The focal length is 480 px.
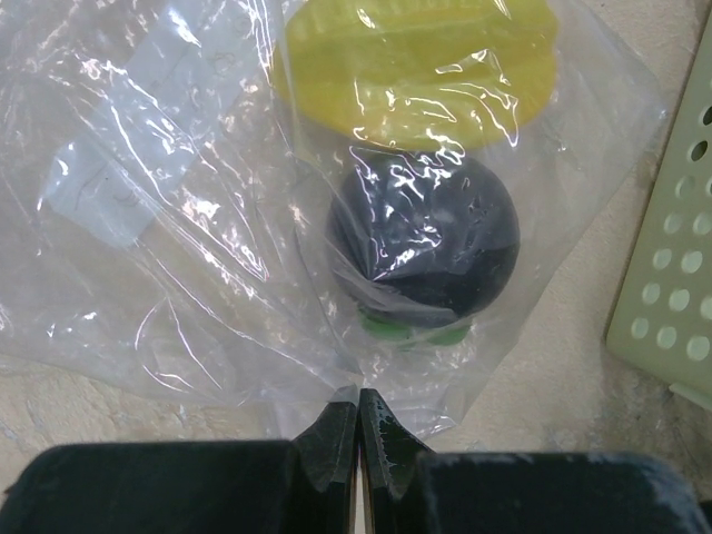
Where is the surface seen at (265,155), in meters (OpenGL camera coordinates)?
(-0.034, 0.042, -0.184)

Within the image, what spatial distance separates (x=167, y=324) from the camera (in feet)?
0.62

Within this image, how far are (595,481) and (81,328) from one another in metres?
0.20

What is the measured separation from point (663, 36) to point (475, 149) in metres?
0.12

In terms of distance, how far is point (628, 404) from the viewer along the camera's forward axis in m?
0.22

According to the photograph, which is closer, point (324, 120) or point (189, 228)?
point (324, 120)

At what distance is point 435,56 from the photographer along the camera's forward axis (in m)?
0.15

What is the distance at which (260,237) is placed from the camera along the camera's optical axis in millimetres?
188

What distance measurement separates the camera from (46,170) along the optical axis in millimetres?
178

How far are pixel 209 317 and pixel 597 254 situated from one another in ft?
0.56

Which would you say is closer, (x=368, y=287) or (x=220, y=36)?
(x=368, y=287)

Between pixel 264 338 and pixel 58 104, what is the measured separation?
114 millimetres

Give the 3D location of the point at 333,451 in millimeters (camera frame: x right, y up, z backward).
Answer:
(-4, -34, -88)

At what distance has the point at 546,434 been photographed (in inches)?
8.69

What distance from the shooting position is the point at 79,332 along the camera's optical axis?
0.617 ft

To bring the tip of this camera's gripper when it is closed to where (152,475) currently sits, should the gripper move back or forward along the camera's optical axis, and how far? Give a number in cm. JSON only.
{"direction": "back", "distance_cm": 11.3}

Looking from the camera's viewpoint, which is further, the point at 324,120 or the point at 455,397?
the point at 455,397

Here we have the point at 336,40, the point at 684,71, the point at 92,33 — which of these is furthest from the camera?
the point at 684,71

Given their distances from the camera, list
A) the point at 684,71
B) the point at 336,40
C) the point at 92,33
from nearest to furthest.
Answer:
the point at 336,40, the point at 92,33, the point at 684,71

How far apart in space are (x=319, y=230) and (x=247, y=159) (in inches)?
1.51

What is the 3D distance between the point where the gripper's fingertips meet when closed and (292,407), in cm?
6.1

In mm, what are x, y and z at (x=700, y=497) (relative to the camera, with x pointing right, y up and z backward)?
(173, -116, -234)

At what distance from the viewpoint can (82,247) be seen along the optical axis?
18.2 cm

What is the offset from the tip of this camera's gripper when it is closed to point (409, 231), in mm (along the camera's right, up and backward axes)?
(16, 49, -2)

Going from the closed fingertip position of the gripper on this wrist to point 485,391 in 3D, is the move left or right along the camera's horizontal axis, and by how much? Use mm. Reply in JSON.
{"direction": "right", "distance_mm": 57}

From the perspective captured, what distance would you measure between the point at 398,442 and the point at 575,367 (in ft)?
0.51

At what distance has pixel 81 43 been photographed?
0.576 feet
